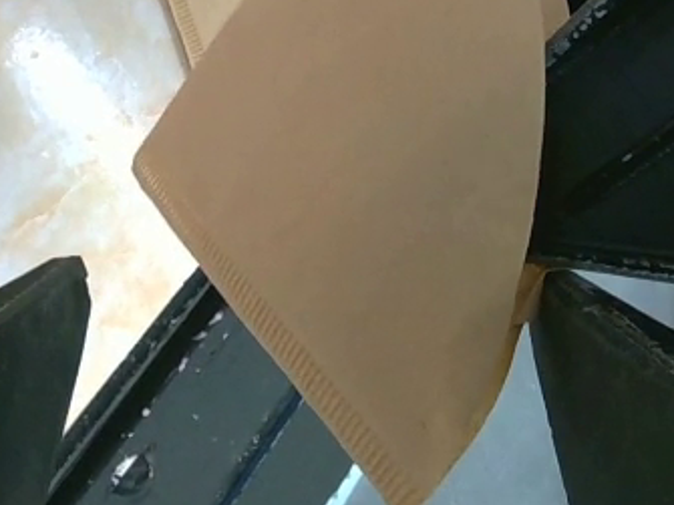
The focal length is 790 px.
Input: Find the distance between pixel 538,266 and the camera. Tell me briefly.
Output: Pixel 538,266 appears at a camera distance of 14.2 cm.
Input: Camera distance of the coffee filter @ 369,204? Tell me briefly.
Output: The z-distance from the camera to the coffee filter @ 369,204 is 14.6 cm.
